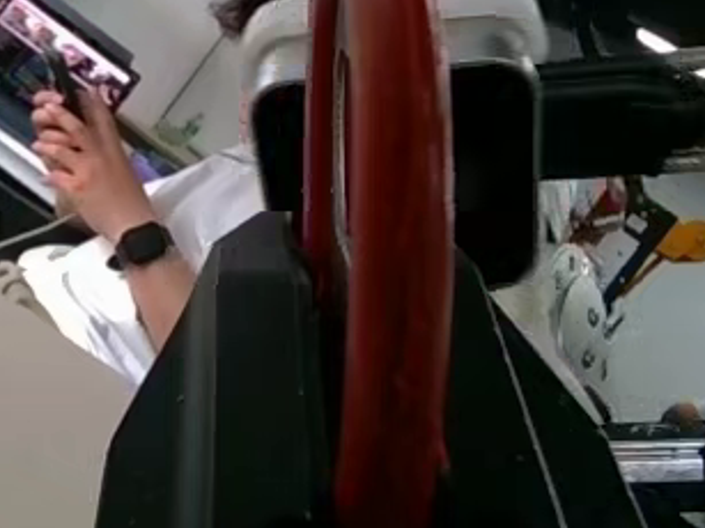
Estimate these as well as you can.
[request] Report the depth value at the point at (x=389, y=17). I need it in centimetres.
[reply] 5.9 cm
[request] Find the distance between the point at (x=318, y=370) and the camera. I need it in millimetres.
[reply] 69 mm
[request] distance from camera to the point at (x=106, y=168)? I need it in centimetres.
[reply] 98.5 cm
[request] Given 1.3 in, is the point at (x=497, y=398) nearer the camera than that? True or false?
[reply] False
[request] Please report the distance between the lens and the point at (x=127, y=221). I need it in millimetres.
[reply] 990 mm
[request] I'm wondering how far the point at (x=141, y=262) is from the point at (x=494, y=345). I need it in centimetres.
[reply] 94.9 cm
